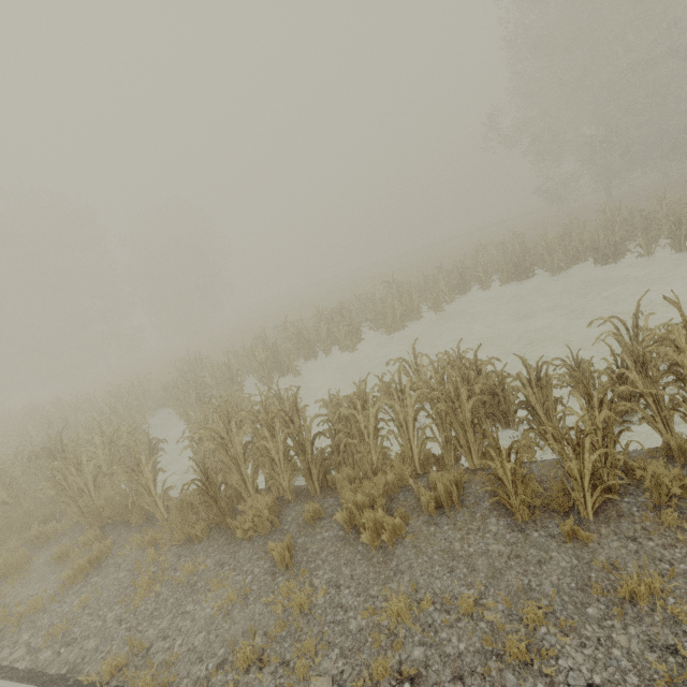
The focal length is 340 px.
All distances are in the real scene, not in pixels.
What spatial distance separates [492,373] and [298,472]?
3.79 metres

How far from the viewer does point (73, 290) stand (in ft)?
104

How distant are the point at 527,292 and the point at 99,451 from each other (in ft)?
54.2

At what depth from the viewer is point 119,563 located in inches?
232

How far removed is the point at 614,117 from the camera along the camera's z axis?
2606cm

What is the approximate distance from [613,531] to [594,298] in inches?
436

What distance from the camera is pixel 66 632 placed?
482cm

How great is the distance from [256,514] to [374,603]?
2.33 metres

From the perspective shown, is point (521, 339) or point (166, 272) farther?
point (166, 272)

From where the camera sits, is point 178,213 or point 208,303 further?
point 178,213

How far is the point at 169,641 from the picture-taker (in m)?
4.14

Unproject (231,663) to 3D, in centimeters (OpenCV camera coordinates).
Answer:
(-118, 338, 362)

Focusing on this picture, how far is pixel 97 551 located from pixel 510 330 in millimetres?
12570

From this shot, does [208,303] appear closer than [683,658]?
No

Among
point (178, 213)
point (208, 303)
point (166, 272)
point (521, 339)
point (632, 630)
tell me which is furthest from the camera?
point (178, 213)

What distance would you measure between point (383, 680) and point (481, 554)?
1.56 metres

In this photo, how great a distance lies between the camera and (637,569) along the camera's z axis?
3.11 m

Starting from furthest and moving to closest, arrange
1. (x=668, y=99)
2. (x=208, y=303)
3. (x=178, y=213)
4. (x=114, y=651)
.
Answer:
(x=178, y=213) > (x=208, y=303) > (x=668, y=99) > (x=114, y=651)

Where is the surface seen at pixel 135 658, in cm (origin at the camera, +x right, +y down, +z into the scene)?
(-245, 372, 405)

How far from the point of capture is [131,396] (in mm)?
13133

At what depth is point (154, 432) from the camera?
13422 mm
